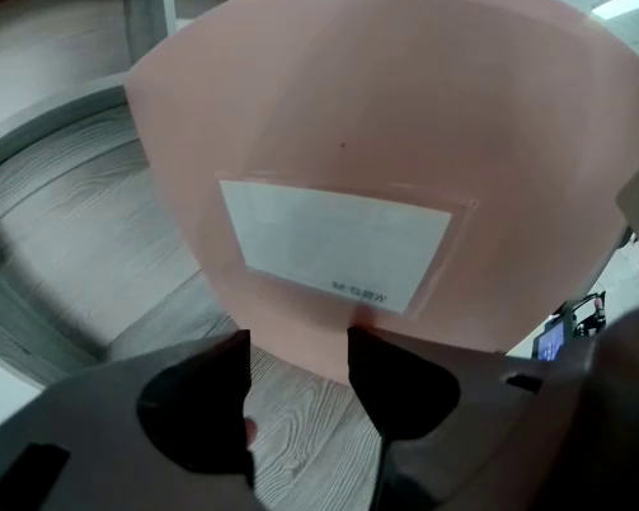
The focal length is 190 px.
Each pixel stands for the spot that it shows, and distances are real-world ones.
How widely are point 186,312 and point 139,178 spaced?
0.235 meters

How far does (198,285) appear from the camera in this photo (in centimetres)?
32.5

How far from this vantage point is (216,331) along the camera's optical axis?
26.5cm

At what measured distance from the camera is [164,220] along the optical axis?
0.874ft

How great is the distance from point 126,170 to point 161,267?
183 mm

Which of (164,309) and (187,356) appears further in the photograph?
(164,309)

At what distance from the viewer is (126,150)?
0.168 m

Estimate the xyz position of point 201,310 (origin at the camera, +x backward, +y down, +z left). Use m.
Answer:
(-0.287, 0.099, 0.199)

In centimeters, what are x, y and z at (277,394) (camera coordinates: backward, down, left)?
(-21.0, 17.5, 4.8)

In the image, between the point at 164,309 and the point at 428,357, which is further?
the point at 164,309

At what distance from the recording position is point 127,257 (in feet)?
0.741

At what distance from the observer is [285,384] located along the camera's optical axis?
0.220m

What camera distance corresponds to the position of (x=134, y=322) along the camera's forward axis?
0.825ft

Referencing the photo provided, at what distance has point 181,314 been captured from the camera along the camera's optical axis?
10.94 inches

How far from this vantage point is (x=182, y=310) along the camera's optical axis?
283 mm

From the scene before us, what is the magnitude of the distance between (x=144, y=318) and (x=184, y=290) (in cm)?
9.4

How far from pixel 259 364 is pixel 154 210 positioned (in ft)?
0.962

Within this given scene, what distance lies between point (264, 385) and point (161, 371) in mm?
218

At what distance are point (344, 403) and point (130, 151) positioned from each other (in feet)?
1.469

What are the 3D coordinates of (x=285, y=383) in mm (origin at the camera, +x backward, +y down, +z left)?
(-221, 164, 40)
